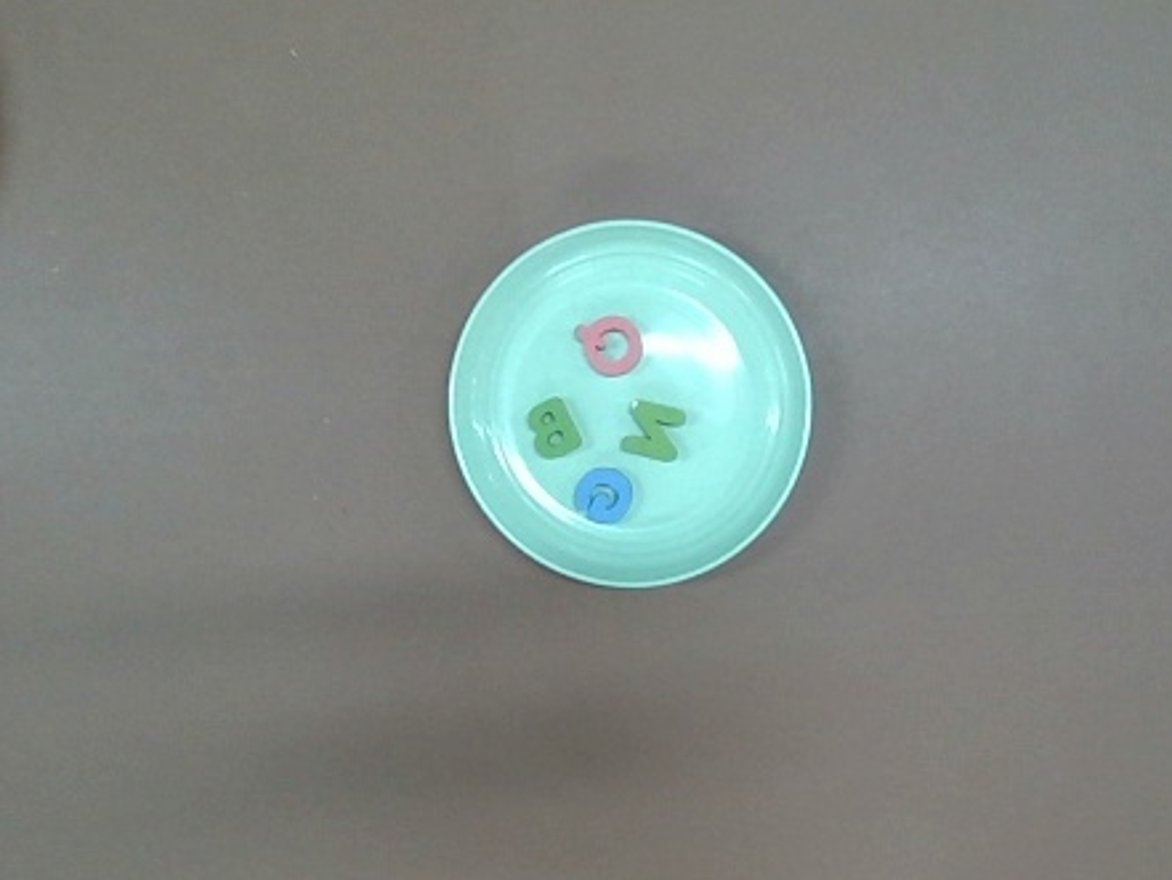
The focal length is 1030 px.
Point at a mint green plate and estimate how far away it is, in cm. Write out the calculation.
Location: (631, 458)
Opposite edges: (631, 221), (631, 586)
Size in the image = 586 - 221 = 365 px
Actual size: about 19.8 cm
Depth = focal length * actual size / size in the image = 1030 * 19.8 / 365 = 55.9 cm
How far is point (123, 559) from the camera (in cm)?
60.7
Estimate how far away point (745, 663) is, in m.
0.61
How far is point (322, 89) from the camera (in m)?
0.56
